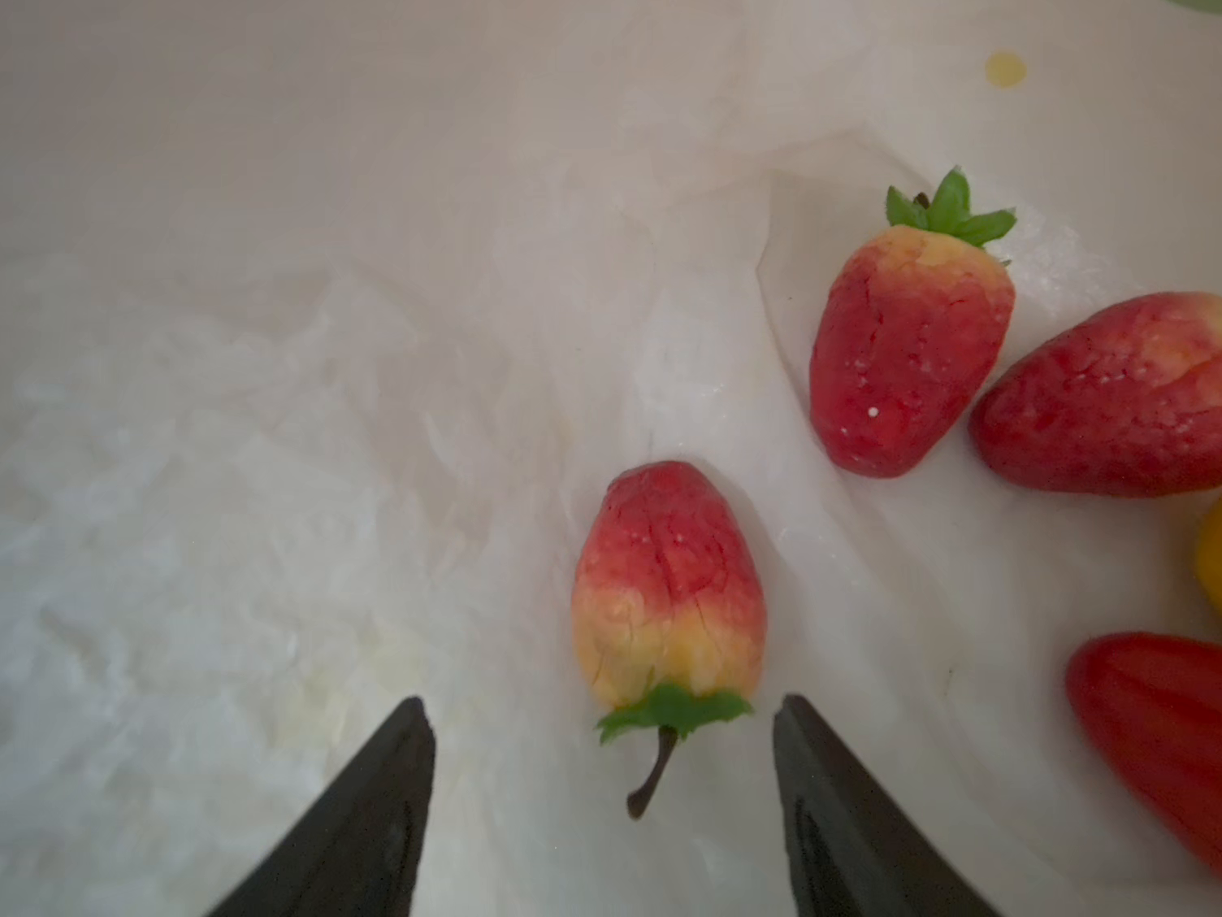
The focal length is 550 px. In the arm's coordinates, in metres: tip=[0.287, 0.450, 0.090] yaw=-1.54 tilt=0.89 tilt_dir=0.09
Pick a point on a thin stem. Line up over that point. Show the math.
Thin stem: pixel (652, 774)
Going straight down, the gripper lands at: (609, 713)
Gap right in the picture ≈ 0.011 m
Gap up in the picture ≈ -0.014 m
Picture right, in the arm's axes = (cos(yaw), sin(yaw)) = (cos(-1.54), sin(-1.54)) = (0.031, -1.000)
Picture up, in the arm's axes = (-sin(yaw), cos(yaw)) = (1.000, 0.031)
Move = gap right * picture right + gap up * picture up = 0.011 * (0.031, -1.000) + (-0.014) * (1.000, 0.031) = (-0.014, -0.011) m
Goal = tip + move = (0.287, 0.450) + (-0.014, -0.011) = (0.273, 0.439) m
Distance to move = sqrt((-0.014)^2 + (-0.011)^2) = 0.018 m
Lined up to begin with (within 0.02 m)? 0.018 < 0.02, so yes
